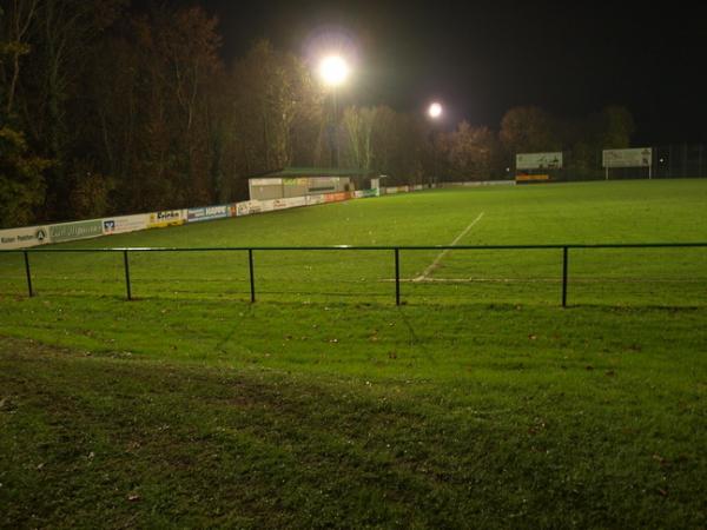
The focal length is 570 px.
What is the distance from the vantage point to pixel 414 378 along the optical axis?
6664 mm

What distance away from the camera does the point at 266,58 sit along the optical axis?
63031mm

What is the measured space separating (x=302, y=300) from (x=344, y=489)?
7285 millimetres

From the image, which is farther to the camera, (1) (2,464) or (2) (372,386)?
(2) (372,386)

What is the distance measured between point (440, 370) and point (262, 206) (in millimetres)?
42336

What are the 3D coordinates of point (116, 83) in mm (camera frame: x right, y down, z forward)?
(-20108, -15417, 48062)

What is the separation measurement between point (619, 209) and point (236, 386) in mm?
31368

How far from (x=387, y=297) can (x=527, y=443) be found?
6982 mm

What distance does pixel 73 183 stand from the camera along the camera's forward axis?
4044 cm

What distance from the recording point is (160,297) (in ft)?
40.1

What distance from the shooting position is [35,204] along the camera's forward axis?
3594 cm

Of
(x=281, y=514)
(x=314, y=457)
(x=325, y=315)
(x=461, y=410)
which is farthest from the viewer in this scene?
(x=325, y=315)

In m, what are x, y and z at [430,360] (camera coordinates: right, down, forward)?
(1.02, 1.27, 7.53)

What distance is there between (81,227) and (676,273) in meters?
28.5

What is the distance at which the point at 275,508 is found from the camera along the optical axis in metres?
4.06

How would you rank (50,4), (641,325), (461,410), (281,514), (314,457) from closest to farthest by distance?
1. (281,514)
2. (314,457)
3. (461,410)
4. (641,325)
5. (50,4)

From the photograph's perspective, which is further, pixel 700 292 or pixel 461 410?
pixel 700 292

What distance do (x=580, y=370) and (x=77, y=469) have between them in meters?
5.49

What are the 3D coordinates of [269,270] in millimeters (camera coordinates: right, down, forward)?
(-2463, 155, 16594)

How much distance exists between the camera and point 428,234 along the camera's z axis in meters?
23.9

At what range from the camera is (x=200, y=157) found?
5400cm

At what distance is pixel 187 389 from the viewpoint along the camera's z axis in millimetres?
6297

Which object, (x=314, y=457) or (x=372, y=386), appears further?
(x=372, y=386)
